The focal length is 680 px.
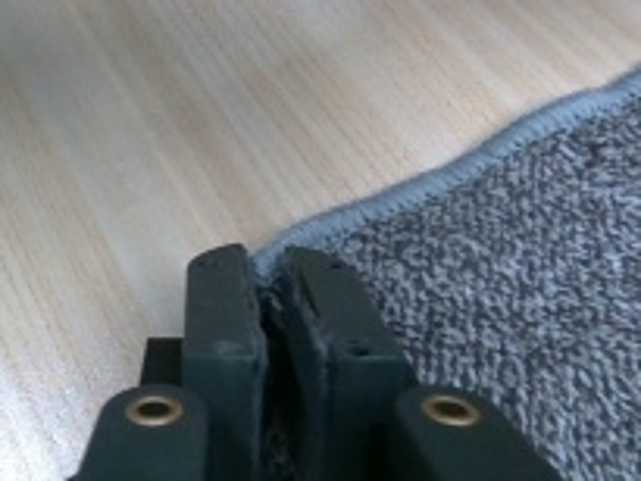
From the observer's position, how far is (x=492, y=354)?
12.0 centimetres

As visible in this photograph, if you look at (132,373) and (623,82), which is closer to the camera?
(132,373)

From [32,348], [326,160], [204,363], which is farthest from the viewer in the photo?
[326,160]

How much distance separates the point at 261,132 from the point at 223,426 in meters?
0.072

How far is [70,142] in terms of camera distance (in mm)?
127

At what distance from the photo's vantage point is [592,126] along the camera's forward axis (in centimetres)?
14.3

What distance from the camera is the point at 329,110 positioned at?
0.137 m

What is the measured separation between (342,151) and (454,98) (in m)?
0.026

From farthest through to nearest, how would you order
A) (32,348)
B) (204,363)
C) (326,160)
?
(326,160) > (32,348) > (204,363)

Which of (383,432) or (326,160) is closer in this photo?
(383,432)

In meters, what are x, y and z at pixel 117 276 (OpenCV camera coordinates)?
(-0.036, 0.006, 0.116)

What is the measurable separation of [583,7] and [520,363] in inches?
3.23

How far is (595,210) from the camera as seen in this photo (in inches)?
5.29

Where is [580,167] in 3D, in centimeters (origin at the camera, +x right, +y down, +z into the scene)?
(4.8, -1.4, 13.8)

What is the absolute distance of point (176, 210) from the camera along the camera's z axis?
0.405ft

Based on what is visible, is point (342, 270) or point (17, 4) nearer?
point (342, 270)

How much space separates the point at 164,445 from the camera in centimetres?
6.3

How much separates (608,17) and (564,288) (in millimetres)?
65

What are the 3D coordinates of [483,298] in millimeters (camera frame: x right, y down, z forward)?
(27, 10, 124)

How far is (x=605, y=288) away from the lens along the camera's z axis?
0.128 metres

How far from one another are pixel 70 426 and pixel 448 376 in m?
0.060

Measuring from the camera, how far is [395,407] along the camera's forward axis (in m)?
0.073

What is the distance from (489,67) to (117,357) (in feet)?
0.309
